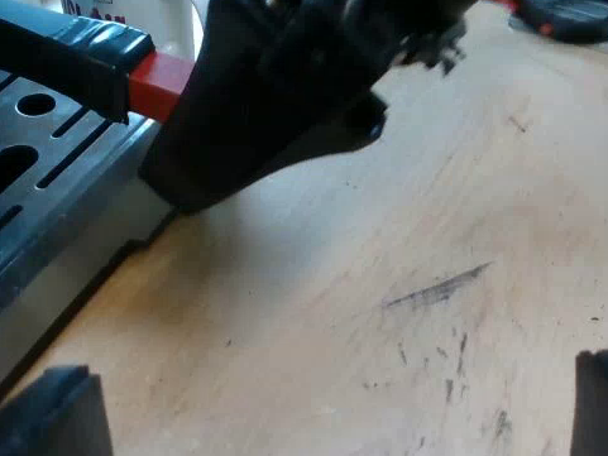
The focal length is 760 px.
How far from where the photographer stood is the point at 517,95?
0.531 m

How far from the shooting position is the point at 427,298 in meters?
0.398

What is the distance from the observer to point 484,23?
595 millimetres

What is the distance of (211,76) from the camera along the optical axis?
217mm

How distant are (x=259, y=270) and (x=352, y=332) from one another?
6.1cm

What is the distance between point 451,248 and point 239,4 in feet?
0.841

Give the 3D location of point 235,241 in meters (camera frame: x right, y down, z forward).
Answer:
(-0.037, 0.008, 0.417)

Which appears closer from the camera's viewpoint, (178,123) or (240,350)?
(178,123)

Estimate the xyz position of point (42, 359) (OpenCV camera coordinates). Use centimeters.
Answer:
(-12.0, 6.1, 35.7)

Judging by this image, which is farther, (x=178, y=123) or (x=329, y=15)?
(x=178, y=123)

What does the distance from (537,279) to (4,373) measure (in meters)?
0.268

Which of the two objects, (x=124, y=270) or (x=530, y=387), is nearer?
(x=530, y=387)

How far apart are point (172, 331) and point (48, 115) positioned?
0.125 meters

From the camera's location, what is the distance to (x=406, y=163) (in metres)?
0.472

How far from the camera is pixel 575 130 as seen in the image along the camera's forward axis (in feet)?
1.663

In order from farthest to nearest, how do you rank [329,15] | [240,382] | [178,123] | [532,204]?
[532,204], [240,382], [178,123], [329,15]

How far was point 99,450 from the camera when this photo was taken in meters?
0.116

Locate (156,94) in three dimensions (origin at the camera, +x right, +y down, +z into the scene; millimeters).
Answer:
(-49, -44, 255)

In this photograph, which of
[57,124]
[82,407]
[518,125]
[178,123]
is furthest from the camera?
[518,125]

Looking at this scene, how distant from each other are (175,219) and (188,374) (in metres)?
0.102

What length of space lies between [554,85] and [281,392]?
32.0 centimetres

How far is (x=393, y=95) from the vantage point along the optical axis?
0.522m

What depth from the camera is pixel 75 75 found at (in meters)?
0.257
